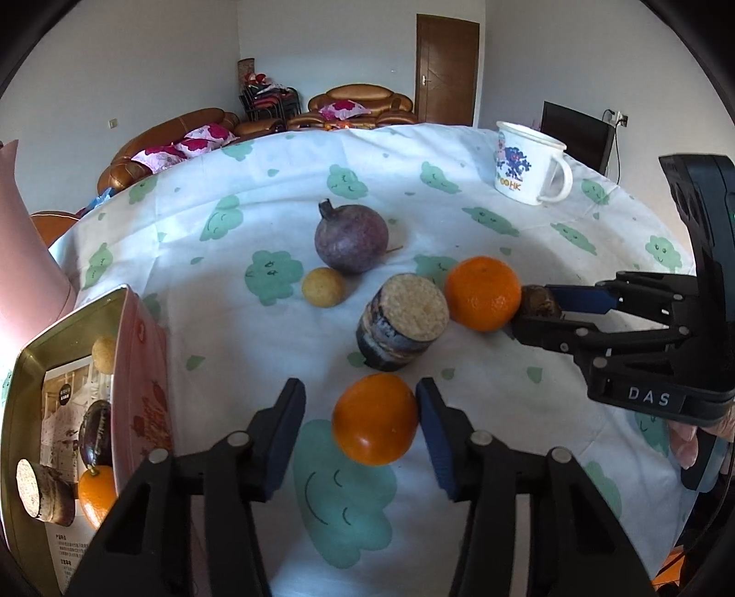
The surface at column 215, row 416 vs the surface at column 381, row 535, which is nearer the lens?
That's the surface at column 381, row 535.

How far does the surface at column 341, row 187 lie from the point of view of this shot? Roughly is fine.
Estimated at 304 mm.

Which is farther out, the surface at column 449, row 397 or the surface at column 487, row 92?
The surface at column 487, row 92 is deeper.

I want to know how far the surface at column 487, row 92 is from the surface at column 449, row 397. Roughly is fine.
4361 mm

